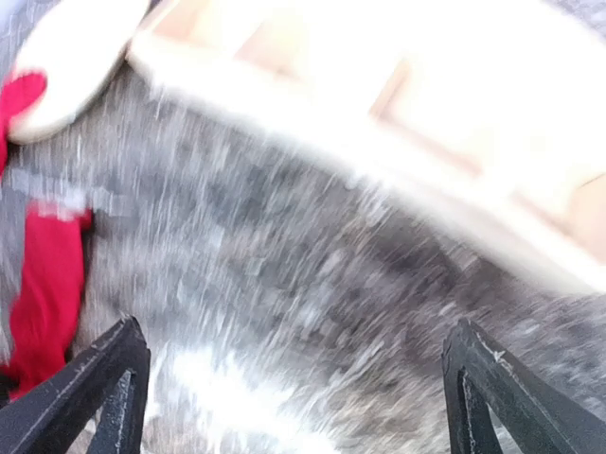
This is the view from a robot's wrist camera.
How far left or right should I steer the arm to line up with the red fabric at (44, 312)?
left: 18.8cm
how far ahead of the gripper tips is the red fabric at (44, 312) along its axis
about 6.7cm
